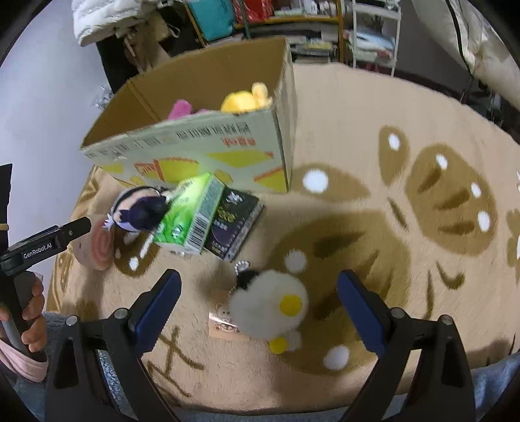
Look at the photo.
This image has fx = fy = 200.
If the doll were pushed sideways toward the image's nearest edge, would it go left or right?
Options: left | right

left

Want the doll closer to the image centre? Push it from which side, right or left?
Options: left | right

left

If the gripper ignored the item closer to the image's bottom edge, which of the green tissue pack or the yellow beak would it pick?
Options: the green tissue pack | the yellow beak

the green tissue pack

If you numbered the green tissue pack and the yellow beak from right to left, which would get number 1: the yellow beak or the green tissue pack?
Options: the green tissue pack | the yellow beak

the yellow beak

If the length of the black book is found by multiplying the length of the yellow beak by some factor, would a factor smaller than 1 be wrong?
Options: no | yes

yes

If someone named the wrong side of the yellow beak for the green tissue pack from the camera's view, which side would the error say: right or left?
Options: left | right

right

